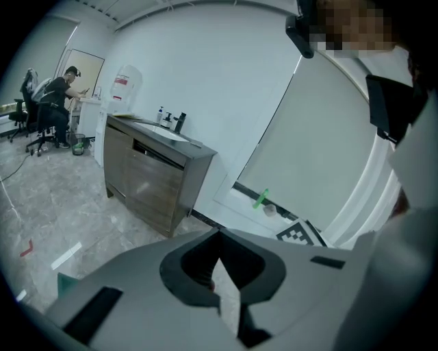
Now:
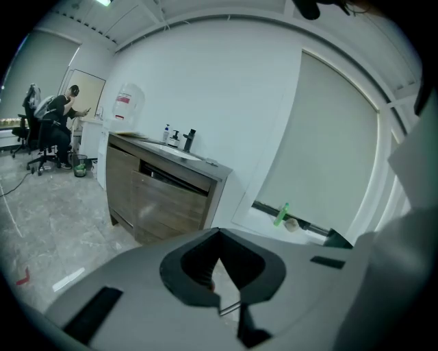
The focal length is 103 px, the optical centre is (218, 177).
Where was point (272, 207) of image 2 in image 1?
[253, 190]
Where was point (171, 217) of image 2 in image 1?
[156, 187]
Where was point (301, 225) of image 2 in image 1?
[280, 212]
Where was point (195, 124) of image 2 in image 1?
[187, 107]
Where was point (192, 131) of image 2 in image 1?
[183, 114]
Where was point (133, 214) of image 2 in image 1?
[125, 184]
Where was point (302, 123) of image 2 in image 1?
[292, 116]
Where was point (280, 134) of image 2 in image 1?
[265, 123]
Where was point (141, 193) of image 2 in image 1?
[134, 167]
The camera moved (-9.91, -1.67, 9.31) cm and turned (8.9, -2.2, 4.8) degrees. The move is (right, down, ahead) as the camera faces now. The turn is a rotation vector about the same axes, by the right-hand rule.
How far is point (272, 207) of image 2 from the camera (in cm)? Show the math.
Match in image 1: (253, 190)
Lens distortion: too large to triangulate
Estimated depth: about 97.5 cm
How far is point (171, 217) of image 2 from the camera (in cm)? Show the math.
Match in image 1: (156, 187)
Lens distortion: too large to triangulate
Estimated depth: about 41.3 cm
